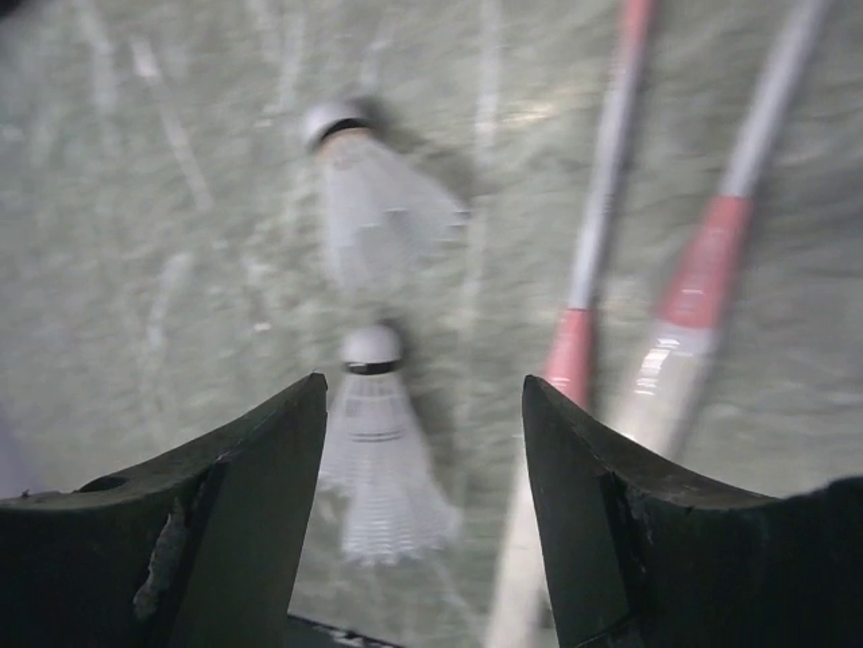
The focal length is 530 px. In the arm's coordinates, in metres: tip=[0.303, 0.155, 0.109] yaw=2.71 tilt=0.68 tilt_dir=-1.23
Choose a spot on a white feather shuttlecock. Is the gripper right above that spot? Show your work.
White feather shuttlecock: pixel (364, 182)
Spot straight below the gripper: (543, 284)
Offset right in the picture ≈ -0.061 m
Offset up in the picture ≈ 0.044 m
Picture right, in the arm's axes = (cos(yaw), sin(yaw)) = (cos(2.71), sin(2.71)) = (-0.908, 0.418)
Picture up, in the arm's axes = (-sin(yaw), cos(yaw)) = (-0.418, -0.908)
Move = offset right × picture right + offset up × picture up = -0.061 × (-0.908, 0.418) + 0.044 × (-0.418, -0.908) = (0.037, -0.065) m
Goal = tip + move = (0.303, 0.155) + (0.037, -0.065) = (0.340, 0.090) m
Distance to move = √(0.037² + (-0.065)²) = 0.075 m
Lined up (within 0.02 m)? 0.075 ≥ 0.02, so no
